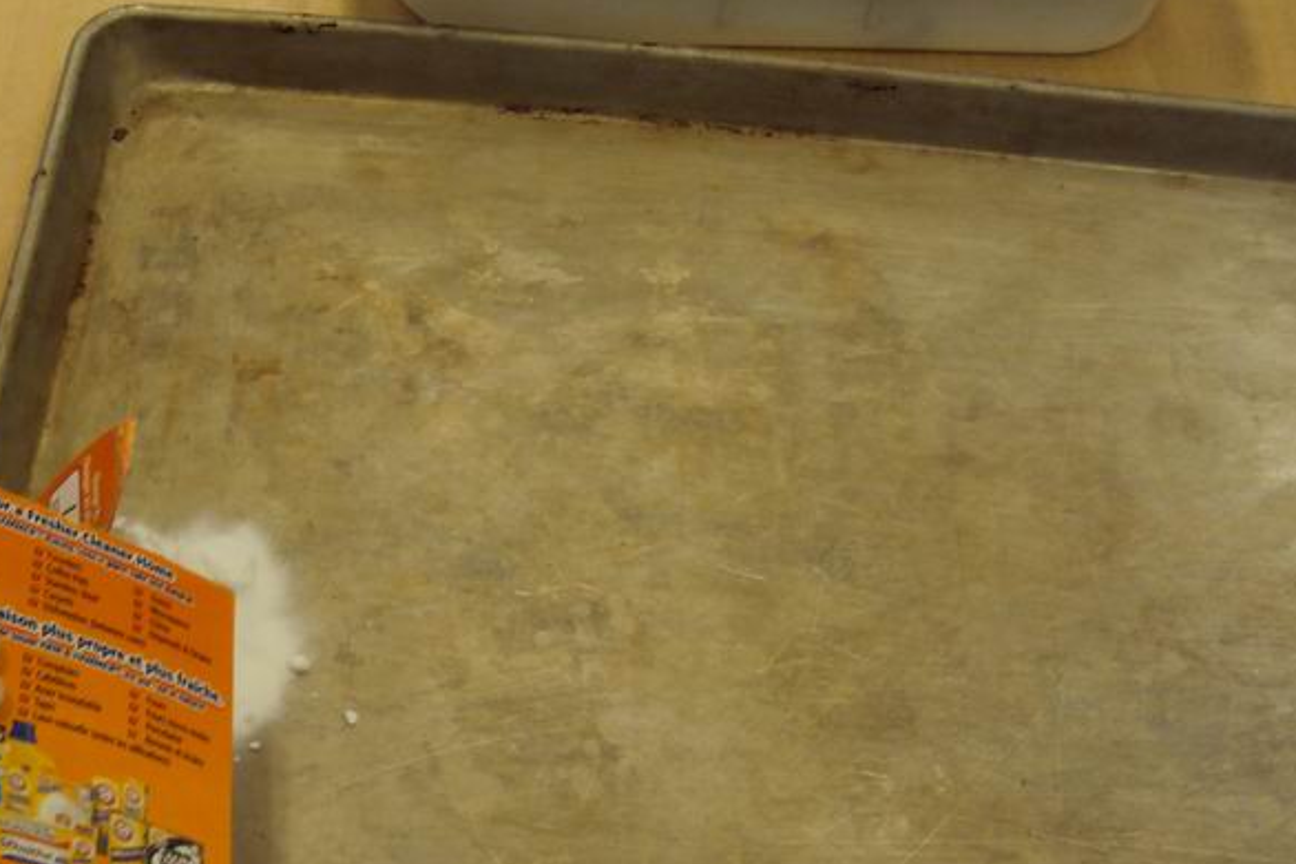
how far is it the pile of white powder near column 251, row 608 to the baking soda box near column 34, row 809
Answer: 0.161 metres
